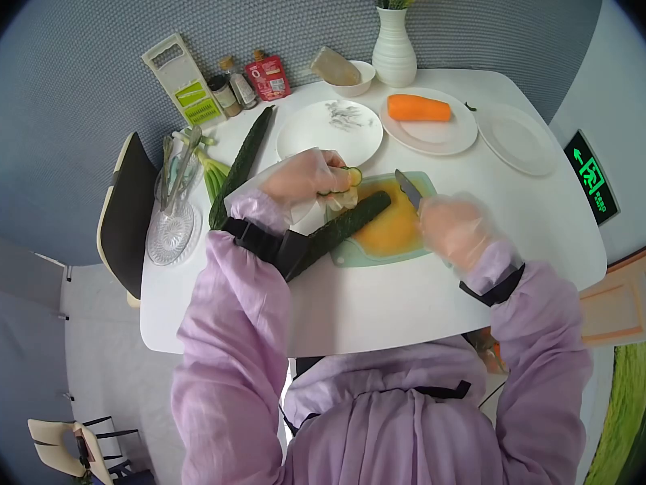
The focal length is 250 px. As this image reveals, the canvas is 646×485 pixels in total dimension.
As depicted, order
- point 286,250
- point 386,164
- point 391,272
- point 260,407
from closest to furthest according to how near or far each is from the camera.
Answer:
point 260,407 < point 286,250 < point 391,272 < point 386,164

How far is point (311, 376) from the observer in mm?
466

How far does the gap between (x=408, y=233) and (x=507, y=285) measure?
17.2 centimetres

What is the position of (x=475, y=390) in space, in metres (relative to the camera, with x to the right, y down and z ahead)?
(0.302, 0.291, 0.358)

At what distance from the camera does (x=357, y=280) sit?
1.155 feet

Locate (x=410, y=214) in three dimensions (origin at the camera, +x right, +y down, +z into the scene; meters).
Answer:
(0.134, -0.043, 0.365)

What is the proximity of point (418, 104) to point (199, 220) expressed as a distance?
1.586 feet

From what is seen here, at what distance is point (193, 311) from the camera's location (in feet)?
0.741

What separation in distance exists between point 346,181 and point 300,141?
20.5 centimetres

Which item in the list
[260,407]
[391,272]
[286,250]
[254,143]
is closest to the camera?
[260,407]

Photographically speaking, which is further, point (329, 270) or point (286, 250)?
point (329, 270)

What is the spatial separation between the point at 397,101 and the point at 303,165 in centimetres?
26.2

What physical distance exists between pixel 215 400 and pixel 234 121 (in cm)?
59.8

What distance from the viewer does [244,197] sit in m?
0.263

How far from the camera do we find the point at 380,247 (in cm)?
35.9

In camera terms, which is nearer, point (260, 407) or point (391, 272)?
point (260, 407)

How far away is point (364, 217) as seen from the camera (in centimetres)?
35.0

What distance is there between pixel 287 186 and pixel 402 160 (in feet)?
0.785

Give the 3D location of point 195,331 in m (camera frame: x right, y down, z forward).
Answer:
(-0.131, 0.091, 0.220)

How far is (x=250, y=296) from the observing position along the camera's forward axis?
23.5cm

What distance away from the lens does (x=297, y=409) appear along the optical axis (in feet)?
1.369

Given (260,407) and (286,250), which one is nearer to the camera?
(260,407)

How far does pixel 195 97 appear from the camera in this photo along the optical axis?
1.583 ft
